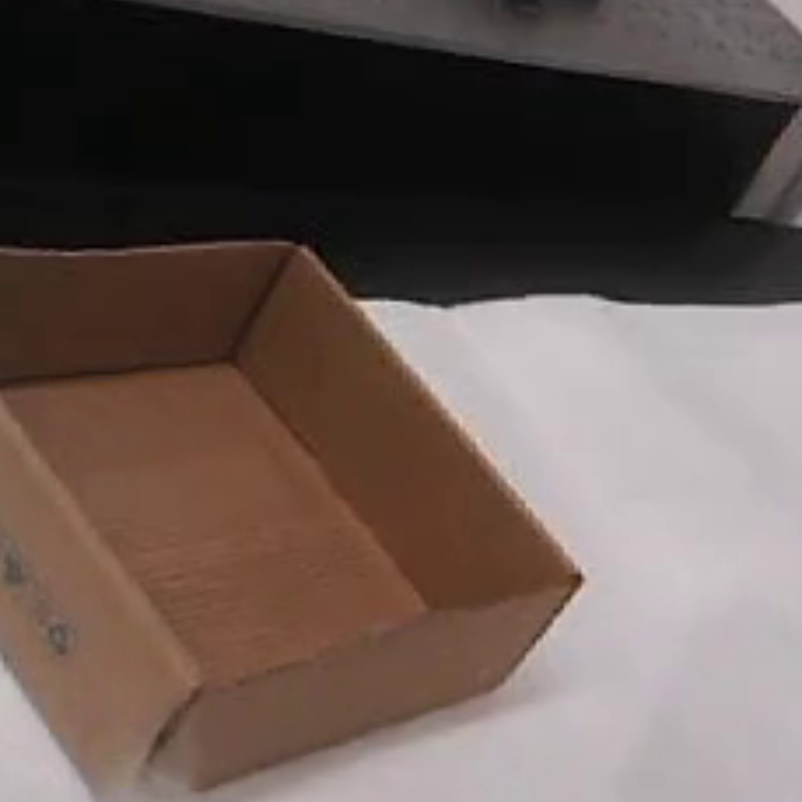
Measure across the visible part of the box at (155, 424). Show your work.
Real size ≈ 15.9 cm
Edge pixels: (34, 253), (370, 727)
Apparent size = √((370 − 34)² + (727 − 253)²) = 581 px
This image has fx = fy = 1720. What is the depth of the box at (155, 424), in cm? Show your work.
Distance from the camera = focal length × real size / apparent size = 1720 × 15.9 / 581 = 47.1 cm
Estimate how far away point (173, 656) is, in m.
0.388
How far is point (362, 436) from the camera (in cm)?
53.4
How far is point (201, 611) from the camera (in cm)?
47.4
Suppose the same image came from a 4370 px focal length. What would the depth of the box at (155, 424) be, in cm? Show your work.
Distance from the camera = focal length × real size / apparent size = 4370 × 15.9 / 581 = 119.6 cm
